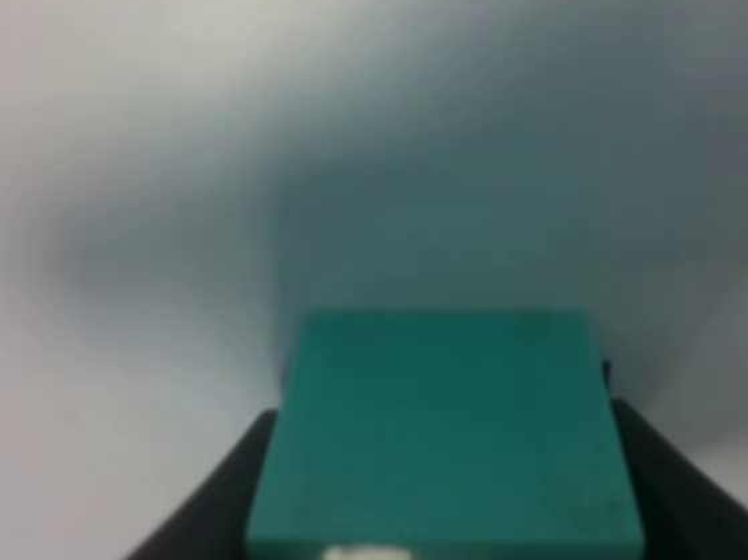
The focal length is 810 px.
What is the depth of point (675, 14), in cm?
9.6
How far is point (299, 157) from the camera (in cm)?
10.6
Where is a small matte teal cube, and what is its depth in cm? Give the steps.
Pixel: (440, 433)
Endpoints: (272, 435), (617, 435)
Span in the image = 617 − 272 = 345 px
Real span ≈ 4.2 cm
Depth = focal length × real span / span in the image = 810 × 4.2 / 345 = 9.9 cm
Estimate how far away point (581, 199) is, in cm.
10.8
